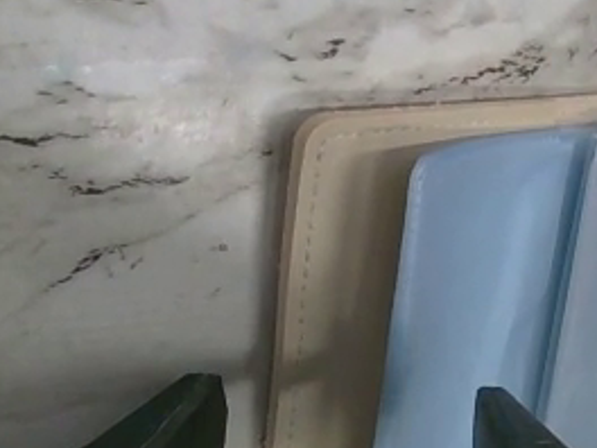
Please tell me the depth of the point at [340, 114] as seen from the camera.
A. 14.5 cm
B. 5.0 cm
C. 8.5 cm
A
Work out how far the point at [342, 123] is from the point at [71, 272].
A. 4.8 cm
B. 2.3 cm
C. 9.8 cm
A
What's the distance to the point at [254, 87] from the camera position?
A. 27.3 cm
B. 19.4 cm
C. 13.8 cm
C
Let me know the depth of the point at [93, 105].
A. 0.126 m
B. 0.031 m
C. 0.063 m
A
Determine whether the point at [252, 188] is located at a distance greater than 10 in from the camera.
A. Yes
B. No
B
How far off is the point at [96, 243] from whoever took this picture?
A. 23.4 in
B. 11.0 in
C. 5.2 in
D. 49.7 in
C
